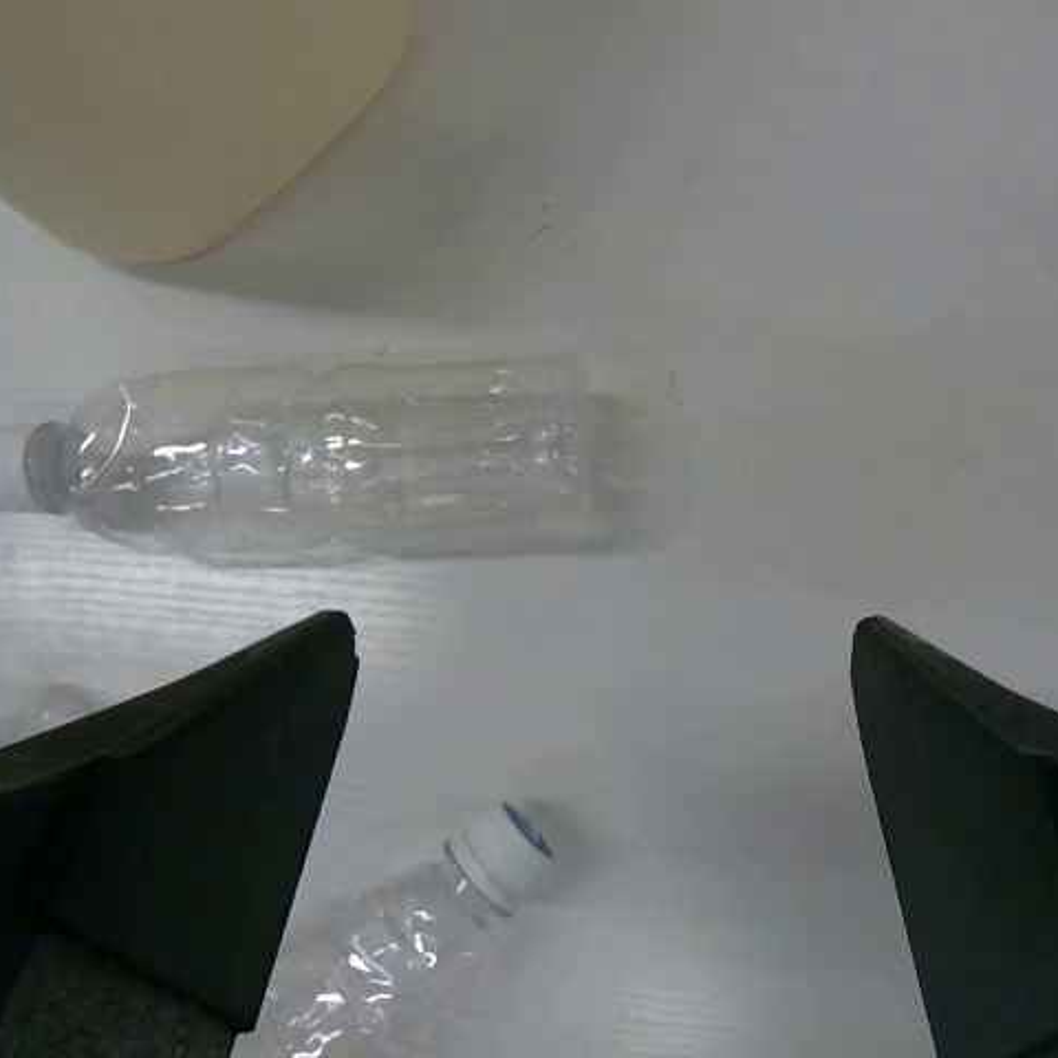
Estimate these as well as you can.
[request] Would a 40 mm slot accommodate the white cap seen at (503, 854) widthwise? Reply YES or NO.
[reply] YES
